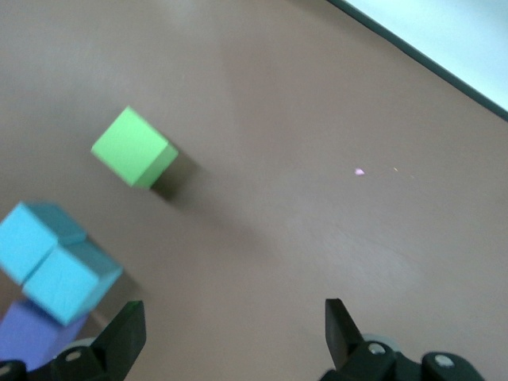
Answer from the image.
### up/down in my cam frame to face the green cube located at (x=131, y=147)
up

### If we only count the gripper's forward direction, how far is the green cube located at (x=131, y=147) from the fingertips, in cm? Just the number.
18

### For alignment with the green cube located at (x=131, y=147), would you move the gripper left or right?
left

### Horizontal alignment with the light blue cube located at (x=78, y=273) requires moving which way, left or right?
left

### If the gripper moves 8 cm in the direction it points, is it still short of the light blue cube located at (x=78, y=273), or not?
Yes

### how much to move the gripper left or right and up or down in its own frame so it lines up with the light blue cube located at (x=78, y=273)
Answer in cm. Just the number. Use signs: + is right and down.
-18, 4

